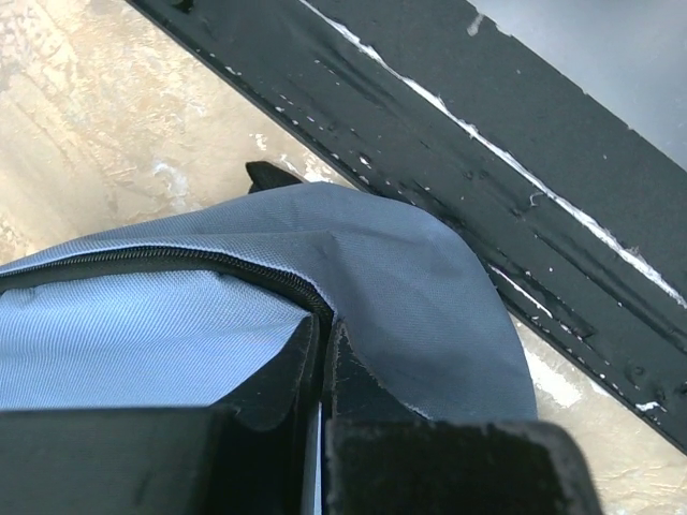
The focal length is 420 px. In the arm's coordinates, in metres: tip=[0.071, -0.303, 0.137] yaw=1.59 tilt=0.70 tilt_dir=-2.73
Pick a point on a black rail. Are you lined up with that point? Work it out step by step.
Black rail: at (483, 193)
Going straight down, the gripper lands at: (371, 284)
Offset right in the image ≈ 0.051 m
Offset up in the image ≈ 0.043 m
Image right, in the arm's axes = (cos(yaw), sin(yaw)) = (cos(1.59), sin(1.59)) = (-0.019, 1.000)
Image up, in the arm's axes = (-sin(yaw), cos(yaw)) = (-1.000, -0.019)
Move = offset right * image right + offset up * image up = 0.051 * (-0.019, 1.000) + 0.043 * (-1.000, -0.019) = (-0.044, 0.050) m
Target = tip + move = (0.071, -0.303) + (-0.044, 0.050) = (0.027, -0.253) m
Distance to move = sqrt((-0.044)^2 + 0.050^2) = 0.067 m
Lined up (within 0.02 m)? 0.067 >= 0.02, so no
